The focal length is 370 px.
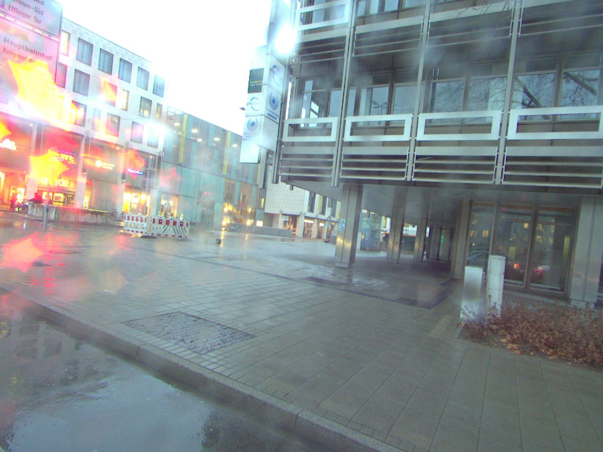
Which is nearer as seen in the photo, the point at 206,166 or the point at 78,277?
the point at 78,277

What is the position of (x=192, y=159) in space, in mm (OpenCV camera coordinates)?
(-18419, -10722, 63064)

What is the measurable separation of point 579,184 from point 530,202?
4173 millimetres

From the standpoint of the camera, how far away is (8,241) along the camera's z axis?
11544mm

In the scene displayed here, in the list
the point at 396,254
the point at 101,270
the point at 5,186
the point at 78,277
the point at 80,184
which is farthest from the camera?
the point at 5,186

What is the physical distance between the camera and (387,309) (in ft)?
24.6

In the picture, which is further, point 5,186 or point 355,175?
point 5,186

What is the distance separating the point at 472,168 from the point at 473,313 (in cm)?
670

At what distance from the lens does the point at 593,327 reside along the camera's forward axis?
5572 mm

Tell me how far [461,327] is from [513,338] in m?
0.90

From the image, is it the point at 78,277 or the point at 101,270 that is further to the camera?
the point at 101,270

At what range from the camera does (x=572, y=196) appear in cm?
1108

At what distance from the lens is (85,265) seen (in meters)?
8.82

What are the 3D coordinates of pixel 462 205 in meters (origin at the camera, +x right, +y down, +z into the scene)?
(6.52, -0.78, 15.14)

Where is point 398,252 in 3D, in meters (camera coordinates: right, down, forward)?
(5.40, 1.45, 20.64)

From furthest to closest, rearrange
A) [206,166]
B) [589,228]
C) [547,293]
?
[206,166] > [547,293] > [589,228]

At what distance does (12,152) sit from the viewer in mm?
41611

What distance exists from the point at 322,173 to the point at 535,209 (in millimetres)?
7921

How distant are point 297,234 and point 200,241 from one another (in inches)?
2271

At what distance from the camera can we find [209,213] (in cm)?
2538

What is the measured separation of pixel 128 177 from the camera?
53443 millimetres

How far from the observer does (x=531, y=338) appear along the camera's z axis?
5.67m

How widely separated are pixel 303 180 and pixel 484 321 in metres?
9.43
